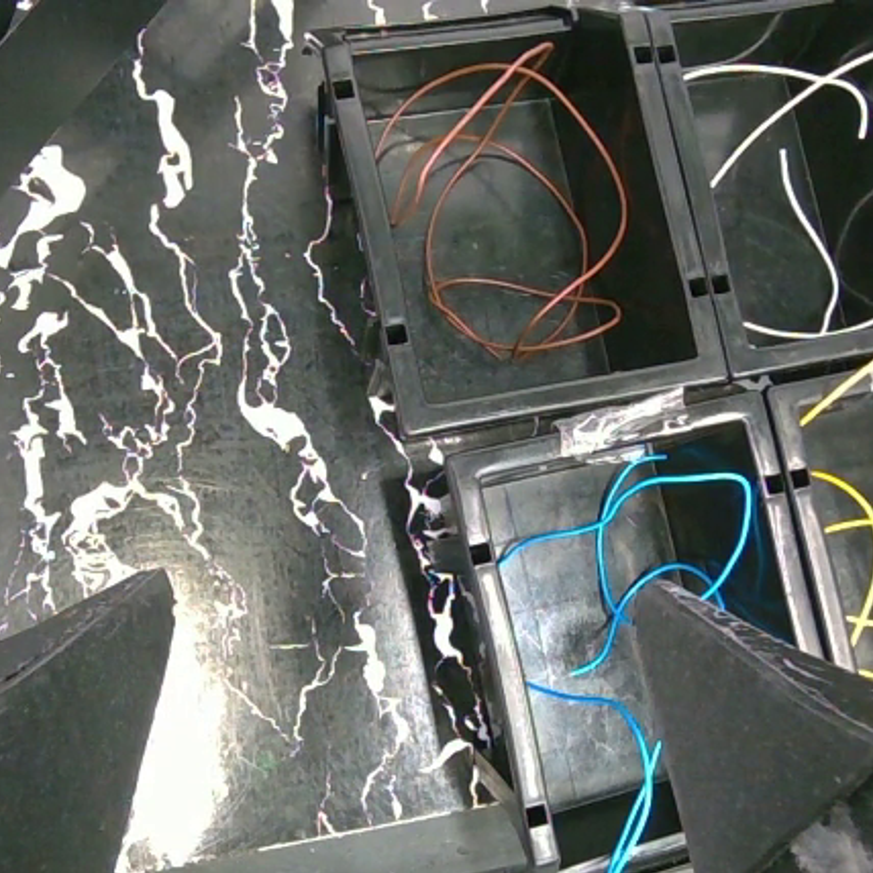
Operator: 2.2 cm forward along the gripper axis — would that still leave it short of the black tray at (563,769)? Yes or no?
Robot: yes
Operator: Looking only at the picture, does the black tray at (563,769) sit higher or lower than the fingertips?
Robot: lower
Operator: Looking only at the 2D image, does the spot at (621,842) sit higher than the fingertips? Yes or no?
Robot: no
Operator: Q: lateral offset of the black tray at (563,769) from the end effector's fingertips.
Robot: right: 6.4 cm
